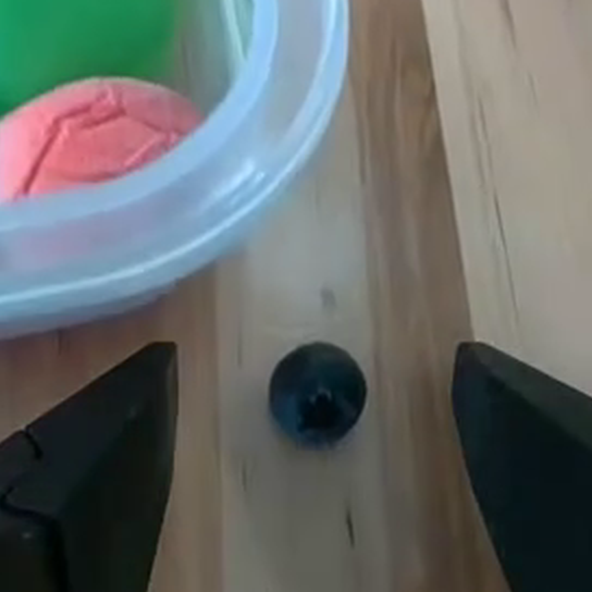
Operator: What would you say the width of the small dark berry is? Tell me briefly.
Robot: Probably around 1.6 cm.
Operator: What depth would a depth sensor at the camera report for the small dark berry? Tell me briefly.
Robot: Somewhere near 11.0 cm.
